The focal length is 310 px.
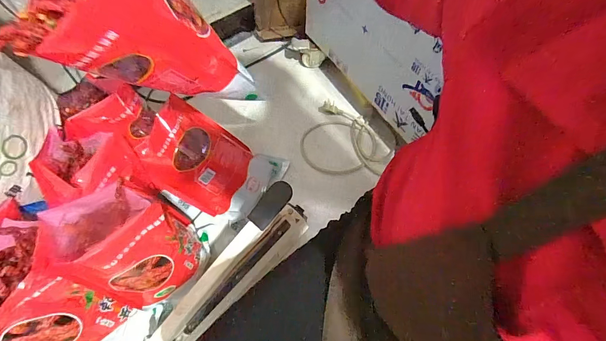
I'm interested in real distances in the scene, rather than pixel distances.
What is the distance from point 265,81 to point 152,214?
619mm

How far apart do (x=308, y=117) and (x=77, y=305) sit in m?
0.671

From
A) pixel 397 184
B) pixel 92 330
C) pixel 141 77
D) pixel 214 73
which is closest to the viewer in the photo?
pixel 397 184

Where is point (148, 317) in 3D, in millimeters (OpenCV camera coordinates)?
(-320, 304, 649)

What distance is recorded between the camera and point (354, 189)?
79.1 cm

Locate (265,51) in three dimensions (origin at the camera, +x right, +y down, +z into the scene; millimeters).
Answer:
(-124, -401, 1048)

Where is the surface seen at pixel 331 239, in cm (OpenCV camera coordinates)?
(3.8, 9.3, 41.8)

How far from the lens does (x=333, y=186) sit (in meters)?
0.795

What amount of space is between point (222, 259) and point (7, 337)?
0.309 m

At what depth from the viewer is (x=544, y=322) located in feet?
0.446

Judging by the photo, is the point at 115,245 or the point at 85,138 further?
the point at 85,138

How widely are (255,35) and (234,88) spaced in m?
0.616

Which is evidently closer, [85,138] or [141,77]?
[141,77]

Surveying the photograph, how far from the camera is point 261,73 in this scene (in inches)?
39.41

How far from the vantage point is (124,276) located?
0.483 metres

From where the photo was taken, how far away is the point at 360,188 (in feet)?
2.598

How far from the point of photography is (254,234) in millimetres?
548

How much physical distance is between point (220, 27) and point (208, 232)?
670 millimetres

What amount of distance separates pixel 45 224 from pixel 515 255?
23.08 inches

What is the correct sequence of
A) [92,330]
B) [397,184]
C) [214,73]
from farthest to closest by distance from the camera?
[92,330] → [214,73] → [397,184]

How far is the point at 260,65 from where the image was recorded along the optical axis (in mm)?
1023

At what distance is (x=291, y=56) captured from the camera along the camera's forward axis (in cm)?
104.5

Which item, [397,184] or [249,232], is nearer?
[397,184]
